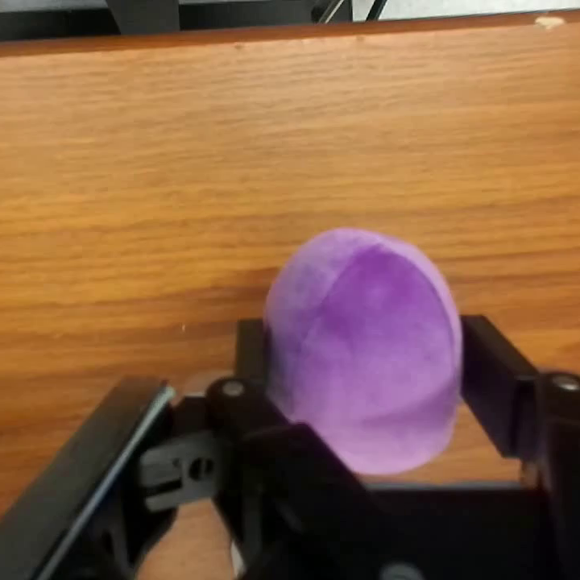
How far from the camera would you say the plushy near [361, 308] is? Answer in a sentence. The plushy near [361, 308] sits 14.3 centimeters from the camera.
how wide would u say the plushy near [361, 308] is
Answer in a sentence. The span of the plushy near [361, 308] from edge to edge is 4.8 centimeters.
